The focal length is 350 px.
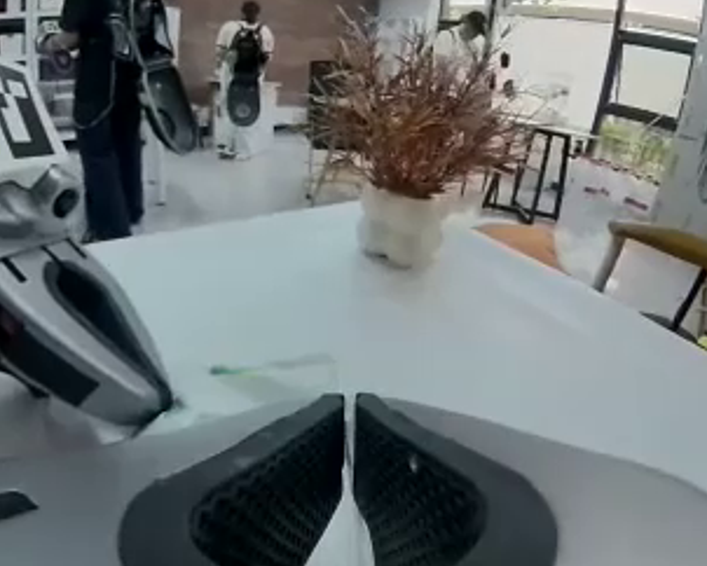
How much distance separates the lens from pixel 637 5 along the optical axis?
2.48 m

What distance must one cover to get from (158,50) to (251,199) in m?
1.30

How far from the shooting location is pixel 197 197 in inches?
95.68

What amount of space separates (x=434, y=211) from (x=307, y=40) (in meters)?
5.34

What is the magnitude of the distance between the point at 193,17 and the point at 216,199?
3034 mm

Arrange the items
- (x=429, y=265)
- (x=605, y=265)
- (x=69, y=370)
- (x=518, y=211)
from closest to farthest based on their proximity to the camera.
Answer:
(x=69, y=370), (x=429, y=265), (x=605, y=265), (x=518, y=211)

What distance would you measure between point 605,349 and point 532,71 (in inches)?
185.44

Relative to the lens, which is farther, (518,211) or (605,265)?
(518,211)

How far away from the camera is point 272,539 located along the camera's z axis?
0.272 feet

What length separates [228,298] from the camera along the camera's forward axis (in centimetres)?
30.6

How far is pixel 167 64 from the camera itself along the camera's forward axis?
53.33 inches

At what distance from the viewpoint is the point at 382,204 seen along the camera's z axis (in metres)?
0.36

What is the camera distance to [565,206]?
3036 millimetres

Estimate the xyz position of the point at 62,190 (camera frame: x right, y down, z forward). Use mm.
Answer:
(-150, -43, 147)

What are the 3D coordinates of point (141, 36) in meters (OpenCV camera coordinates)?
(-0.966, -1.080, 1.205)

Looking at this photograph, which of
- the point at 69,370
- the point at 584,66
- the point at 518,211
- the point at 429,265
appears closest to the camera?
the point at 69,370

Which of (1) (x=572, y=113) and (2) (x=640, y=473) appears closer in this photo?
(2) (x=640, y=473)

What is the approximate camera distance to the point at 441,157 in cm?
31.9

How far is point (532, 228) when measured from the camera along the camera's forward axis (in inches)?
58.37

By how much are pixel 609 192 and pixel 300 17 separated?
4.57m

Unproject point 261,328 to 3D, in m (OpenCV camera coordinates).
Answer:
(-0.074, 0.038, 0.282)

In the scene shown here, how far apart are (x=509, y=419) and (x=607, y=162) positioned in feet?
12.72
